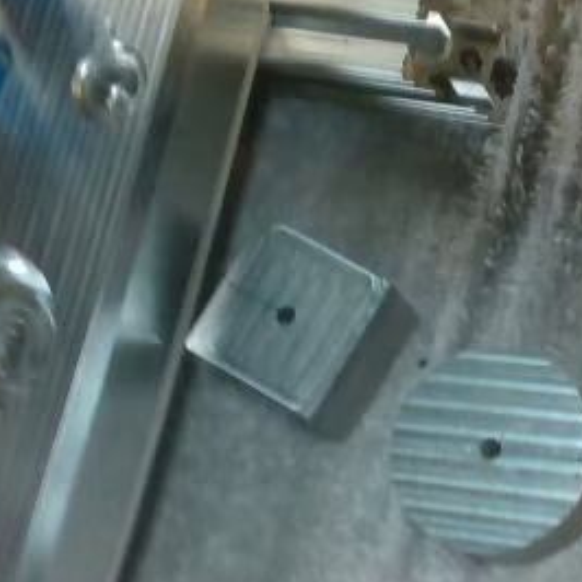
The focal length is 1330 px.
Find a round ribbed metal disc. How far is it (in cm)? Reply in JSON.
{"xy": [502, 449], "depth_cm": 30.8}
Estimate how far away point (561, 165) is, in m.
0.34
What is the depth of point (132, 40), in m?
0.32
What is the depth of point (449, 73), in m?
0.34
